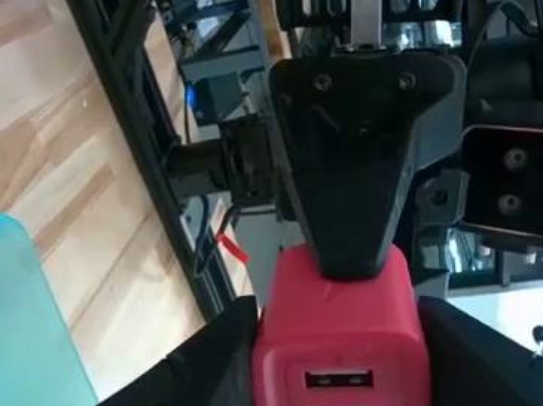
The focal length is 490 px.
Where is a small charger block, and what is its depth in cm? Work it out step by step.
Position in the image: (338, 356)
Endpoints: (252, 356), (427, 356)
Size in the image = 427 - 252 = 175 px
True size ≈ 3.1 cm
Distance = focal length × true size / size in the image = 490 × 3.1 / 175 = 8.7 cm
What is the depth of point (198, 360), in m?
0.074
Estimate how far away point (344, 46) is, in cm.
15.0
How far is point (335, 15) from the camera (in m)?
0.156
